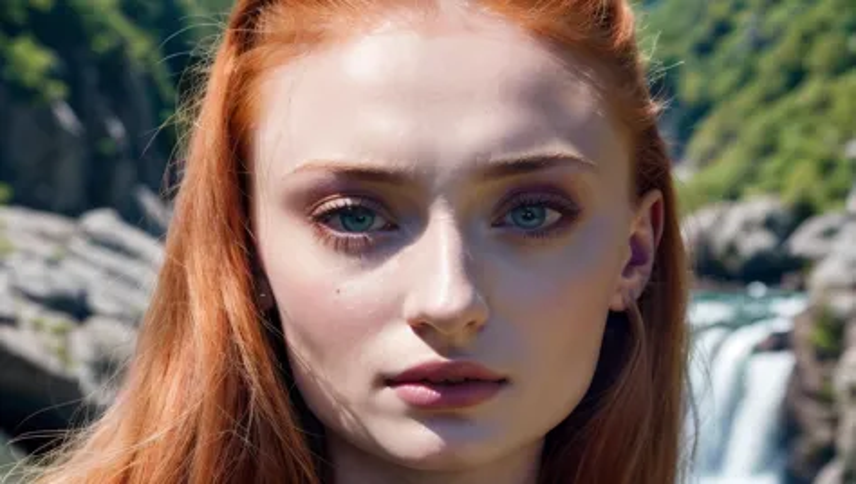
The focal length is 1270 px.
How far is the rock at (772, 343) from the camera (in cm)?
1039.1
